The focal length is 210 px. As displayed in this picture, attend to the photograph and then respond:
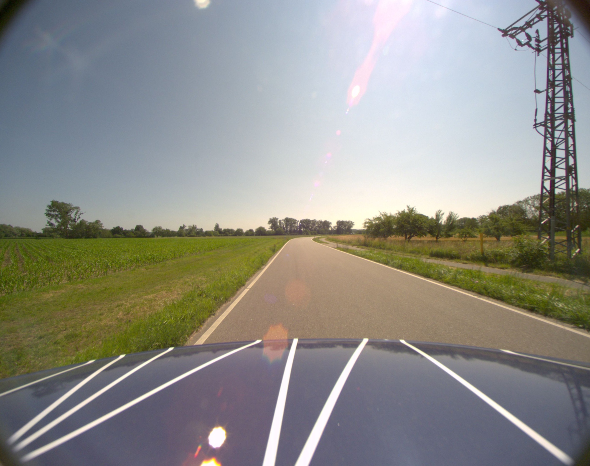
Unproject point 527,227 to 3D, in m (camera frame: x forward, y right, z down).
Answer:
(29.55, 32.93, -1.12)

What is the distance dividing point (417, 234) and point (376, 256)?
28.7 m

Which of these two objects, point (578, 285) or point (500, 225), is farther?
point (500, 225)

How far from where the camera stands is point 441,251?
15.2m

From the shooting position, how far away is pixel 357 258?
13.9 meters

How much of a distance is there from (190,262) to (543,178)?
22879mm

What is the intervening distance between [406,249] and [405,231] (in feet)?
44.3

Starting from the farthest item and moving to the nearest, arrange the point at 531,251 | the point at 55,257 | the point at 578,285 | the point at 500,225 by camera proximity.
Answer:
1. the point at 500,225
2. the point at 55,257
3. the point at 531,251
4. the point at 578,285

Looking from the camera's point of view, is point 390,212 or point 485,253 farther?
point 390,212

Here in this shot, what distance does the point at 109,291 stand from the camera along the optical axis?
28.4 ft

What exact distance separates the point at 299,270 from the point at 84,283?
10.1 m

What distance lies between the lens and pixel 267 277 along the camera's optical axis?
8.04 meters

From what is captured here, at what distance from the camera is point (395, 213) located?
33.2m

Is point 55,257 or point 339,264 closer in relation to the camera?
point 339,264

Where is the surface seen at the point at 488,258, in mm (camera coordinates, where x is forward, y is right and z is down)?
(11984, 11122, 1346)

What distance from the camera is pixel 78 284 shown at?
948 centimetres

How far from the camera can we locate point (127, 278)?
11298 millimetres

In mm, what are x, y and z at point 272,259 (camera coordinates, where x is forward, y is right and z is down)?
(13972, -1594, 1602)

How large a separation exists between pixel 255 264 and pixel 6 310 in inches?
314

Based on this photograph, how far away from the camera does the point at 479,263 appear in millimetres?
12110

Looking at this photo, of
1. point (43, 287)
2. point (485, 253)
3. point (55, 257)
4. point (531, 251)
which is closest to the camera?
point (43, 287)

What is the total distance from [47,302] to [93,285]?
2.15 metres

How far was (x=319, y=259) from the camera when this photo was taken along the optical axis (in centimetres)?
1345
